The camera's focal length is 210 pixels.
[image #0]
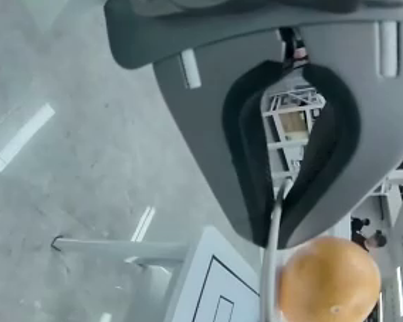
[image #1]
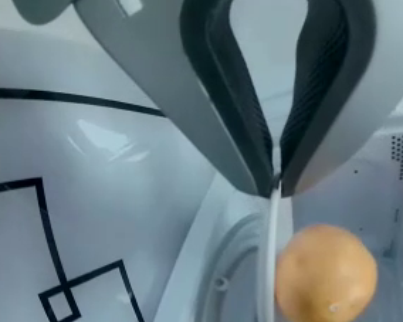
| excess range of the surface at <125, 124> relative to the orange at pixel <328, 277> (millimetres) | 106 |
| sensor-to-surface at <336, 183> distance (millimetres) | 222 |
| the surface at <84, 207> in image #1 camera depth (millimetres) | 155 |
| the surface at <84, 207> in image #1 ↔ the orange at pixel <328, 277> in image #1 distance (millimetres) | 170 |
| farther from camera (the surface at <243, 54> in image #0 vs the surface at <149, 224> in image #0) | surface at <149, 224> in image #0 |
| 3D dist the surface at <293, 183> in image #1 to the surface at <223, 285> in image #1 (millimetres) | 123 |
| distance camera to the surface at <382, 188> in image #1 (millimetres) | 184 |
